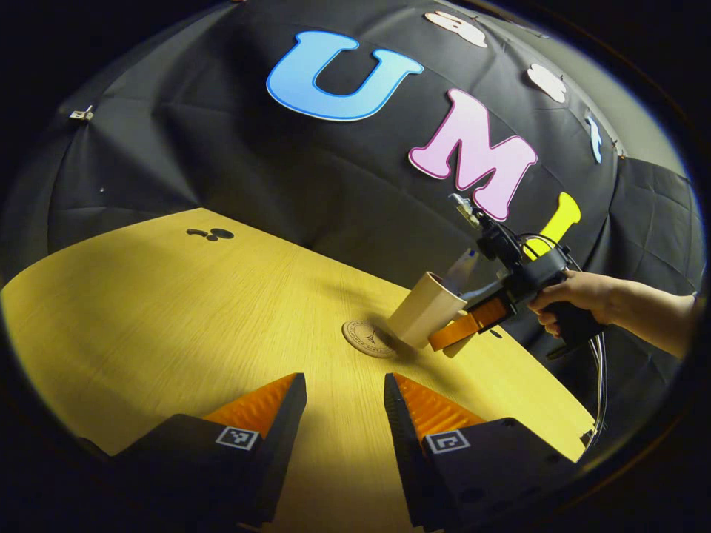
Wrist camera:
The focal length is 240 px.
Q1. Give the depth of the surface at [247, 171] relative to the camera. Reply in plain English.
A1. Close to 49 cm.

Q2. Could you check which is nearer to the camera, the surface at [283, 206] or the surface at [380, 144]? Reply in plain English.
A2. I'd say the surface at [380, 144].

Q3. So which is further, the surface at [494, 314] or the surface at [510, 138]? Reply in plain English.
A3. The surface at [510, 138] is the farther one.

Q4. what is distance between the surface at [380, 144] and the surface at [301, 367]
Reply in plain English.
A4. My estimate is 51 cm.

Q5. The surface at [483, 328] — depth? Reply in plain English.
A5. 26 cm, roughly.

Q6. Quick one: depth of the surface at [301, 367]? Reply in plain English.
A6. Approximately 23 cm.

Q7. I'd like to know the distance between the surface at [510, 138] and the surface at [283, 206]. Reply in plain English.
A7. Best guess: 67 cm.

